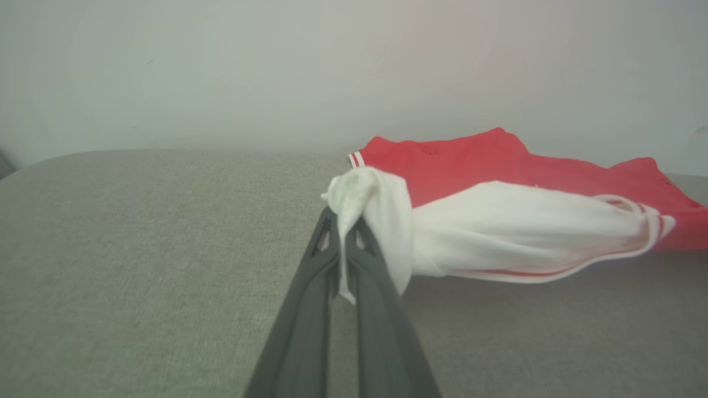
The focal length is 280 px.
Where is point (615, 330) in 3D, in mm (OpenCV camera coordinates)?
(183, 92, 189)

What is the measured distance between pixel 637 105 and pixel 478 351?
0.62m

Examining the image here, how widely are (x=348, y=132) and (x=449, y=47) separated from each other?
8.21 inches

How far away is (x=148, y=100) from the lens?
0.45 metres

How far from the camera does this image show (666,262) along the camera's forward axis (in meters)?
0.24

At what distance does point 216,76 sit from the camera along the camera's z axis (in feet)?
1.42

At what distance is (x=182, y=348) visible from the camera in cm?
15.9

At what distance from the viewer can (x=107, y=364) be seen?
149 mm

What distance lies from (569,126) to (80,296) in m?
0.71

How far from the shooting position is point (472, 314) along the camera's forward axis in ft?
0.63

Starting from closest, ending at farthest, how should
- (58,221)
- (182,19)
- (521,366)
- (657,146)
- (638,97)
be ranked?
(521,366) → (58,221) → (182,19) → (638,97) → (657,146)

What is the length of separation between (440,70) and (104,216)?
0.46m

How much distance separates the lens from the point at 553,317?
193 millimetres

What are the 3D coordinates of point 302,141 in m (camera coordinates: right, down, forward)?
(-0.094, -0.105, 0.512)

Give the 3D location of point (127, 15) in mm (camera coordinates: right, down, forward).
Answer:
(-315, -255, 370)

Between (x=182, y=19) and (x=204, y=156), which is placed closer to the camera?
(x=204, y=156)

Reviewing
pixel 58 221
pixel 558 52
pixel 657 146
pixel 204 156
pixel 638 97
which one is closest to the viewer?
pixel 58 221

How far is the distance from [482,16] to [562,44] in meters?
0.15

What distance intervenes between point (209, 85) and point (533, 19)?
503 millimetres

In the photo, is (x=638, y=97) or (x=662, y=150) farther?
(x=662, y=150)

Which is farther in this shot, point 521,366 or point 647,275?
point 647,275

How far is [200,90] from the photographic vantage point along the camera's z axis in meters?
0.45

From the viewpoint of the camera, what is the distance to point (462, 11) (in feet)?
1.28
